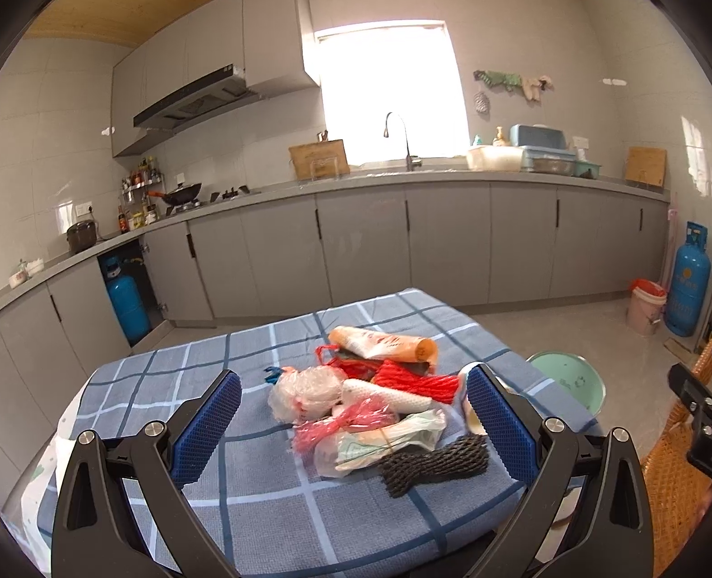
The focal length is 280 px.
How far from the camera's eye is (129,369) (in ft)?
1.552

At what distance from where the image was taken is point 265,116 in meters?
1.626

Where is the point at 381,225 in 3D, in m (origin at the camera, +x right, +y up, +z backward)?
(0.122, 0.303, -1.309)

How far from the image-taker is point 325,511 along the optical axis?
222mm

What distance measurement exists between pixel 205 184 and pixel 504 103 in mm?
2296

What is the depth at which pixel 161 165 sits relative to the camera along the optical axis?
181.7 cm

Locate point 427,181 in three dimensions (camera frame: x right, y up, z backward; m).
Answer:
(0.335, 0.497, -1.198)

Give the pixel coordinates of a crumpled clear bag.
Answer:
[386, 443]

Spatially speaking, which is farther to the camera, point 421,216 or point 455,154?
point 455,154

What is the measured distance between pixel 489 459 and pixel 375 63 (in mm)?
2071

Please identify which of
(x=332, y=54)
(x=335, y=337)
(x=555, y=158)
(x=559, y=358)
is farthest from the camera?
(x=332, y=54)

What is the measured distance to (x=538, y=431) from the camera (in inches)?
2.53

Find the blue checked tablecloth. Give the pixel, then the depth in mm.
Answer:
(247, 504), 226 mm

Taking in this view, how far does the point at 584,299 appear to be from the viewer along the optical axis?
131.2 centimetres

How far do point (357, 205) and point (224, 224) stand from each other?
2.429ft

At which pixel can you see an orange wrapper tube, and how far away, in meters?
(381, 347), 0.391 meters

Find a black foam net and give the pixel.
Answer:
(433, 461)

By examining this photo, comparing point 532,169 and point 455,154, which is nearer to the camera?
point 532,169

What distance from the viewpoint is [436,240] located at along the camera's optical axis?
1309mm

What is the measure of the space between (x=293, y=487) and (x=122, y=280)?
1.893 metres

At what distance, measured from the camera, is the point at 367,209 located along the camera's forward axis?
128.7 cm
